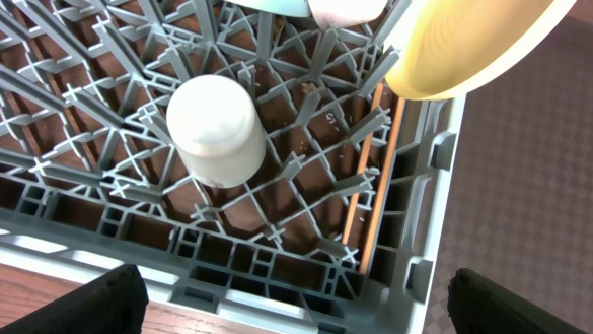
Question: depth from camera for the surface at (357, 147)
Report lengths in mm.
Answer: 323

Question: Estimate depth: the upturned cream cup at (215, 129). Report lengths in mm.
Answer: 210

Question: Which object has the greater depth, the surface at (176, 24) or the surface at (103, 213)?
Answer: surface at (176, 24)

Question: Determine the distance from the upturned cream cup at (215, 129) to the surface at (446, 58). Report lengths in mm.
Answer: 199

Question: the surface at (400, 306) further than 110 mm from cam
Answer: yes

